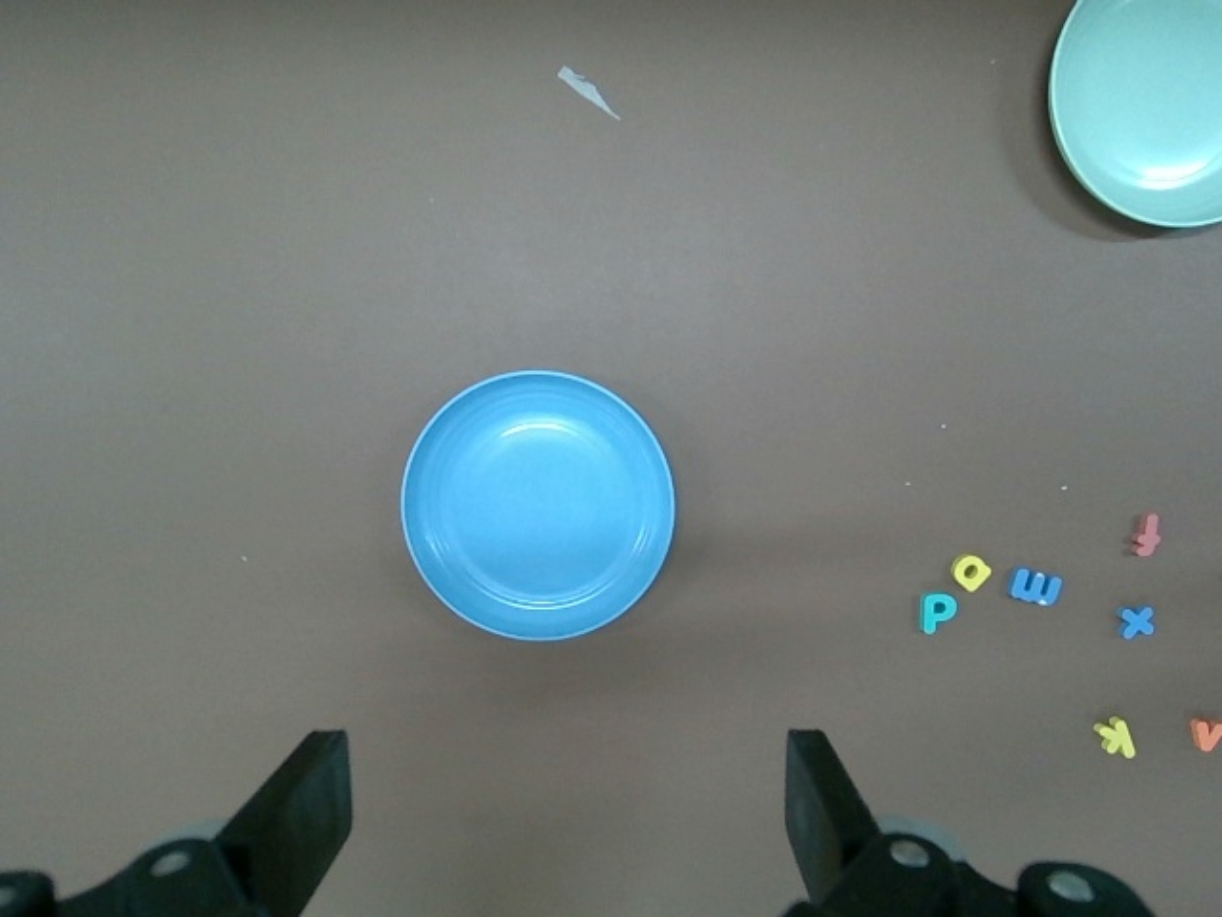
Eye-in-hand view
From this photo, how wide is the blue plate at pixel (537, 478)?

0.196 m

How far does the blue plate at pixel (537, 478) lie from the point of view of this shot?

0.551 m

